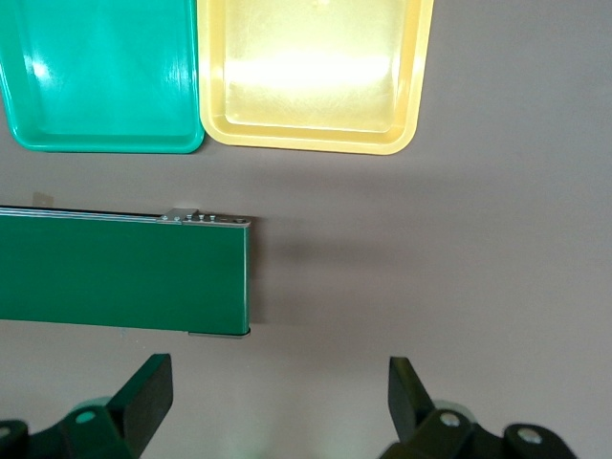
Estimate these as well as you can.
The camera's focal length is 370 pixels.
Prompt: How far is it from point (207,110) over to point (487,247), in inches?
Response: 16.4

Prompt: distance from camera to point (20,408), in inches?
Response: 25.0

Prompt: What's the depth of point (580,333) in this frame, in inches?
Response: 21.6

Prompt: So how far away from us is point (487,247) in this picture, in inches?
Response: 20.3

